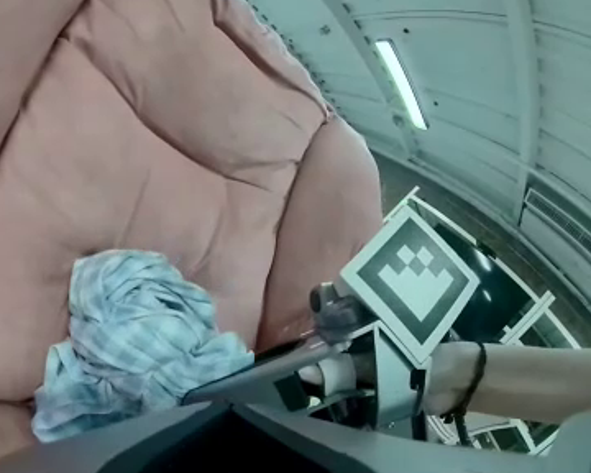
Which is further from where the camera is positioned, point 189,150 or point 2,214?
point 189,150

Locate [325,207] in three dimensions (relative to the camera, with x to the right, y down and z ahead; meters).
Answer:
(0.048, -0.045, 0.402)

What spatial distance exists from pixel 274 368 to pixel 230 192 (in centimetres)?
24.5

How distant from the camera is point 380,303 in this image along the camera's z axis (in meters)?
0.124

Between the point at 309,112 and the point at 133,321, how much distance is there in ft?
1.225

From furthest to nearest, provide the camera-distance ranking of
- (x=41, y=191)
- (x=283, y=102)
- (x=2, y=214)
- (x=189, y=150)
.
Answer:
(x=283, y=102) > (x=189, y=150) > (x=41, y=191) > (x=2, y=214)

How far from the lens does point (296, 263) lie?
37.0 cm

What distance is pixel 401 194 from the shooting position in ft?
13.489

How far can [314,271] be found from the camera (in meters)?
0.369

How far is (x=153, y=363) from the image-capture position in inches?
4.78

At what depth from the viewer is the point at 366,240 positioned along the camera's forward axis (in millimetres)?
405

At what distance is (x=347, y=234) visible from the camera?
39.4cm

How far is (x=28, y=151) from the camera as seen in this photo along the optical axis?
11.4cm

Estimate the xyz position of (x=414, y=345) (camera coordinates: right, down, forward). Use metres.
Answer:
(0.060, 0.050, 0.113)

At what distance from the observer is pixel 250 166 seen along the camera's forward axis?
0.327 m

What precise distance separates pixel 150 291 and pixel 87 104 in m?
0.170

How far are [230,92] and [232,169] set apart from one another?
0.093m

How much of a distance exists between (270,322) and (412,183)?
4369 millimetres

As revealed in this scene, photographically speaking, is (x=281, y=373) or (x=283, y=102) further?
(x=283, y=102)

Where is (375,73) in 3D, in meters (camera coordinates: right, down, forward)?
(1.106, -2.129, 3.126)

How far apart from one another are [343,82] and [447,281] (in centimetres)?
487.1

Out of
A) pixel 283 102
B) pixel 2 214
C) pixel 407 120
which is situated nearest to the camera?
pixel 2 214

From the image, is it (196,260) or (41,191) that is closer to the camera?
(41,191)
